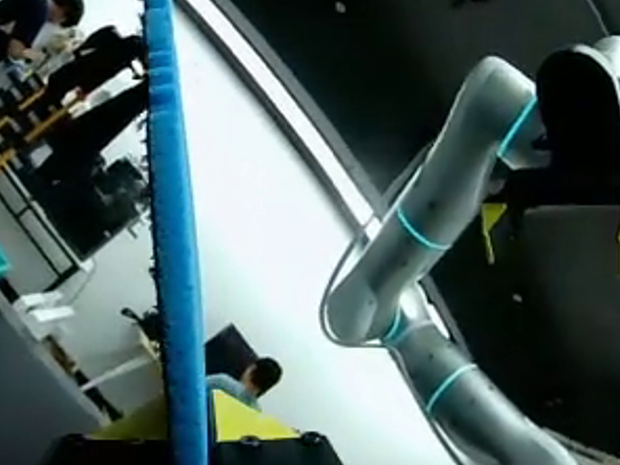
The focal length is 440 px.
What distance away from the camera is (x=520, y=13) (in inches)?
79.14

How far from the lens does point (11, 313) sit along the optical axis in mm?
784

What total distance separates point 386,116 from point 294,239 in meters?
1.222

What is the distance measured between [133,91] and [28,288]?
5.434 feet

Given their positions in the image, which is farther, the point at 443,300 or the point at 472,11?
the point at 443,300

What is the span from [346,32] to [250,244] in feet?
5.866

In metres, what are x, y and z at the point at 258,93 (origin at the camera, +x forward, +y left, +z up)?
(3.364, 0.375, 1.097)

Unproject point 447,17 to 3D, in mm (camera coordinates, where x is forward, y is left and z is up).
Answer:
(2417, -914, 1276)

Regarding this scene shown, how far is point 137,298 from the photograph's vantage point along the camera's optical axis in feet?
9.569

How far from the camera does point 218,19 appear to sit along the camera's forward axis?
281.0 cm

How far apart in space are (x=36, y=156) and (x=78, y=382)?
5.334 feet

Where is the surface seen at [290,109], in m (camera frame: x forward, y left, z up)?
(3.061, 0.120, 0.863)

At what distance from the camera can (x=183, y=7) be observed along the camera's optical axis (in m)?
3.119

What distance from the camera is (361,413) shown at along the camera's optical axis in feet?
12.051

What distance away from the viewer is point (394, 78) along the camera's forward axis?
3.223 metres

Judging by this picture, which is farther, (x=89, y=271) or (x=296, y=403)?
(x=296, y=403)

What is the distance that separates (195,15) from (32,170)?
1838 mm

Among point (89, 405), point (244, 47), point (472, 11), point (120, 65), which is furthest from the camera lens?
point (244, 47)

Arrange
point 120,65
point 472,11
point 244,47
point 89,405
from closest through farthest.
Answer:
point 89,405 → point 120,65 → point 472,11 → point 244,47

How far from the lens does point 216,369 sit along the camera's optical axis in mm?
3044

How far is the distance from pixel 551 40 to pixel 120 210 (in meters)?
2.741

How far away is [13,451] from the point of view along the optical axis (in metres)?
0.444

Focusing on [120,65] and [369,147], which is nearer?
[120,65]
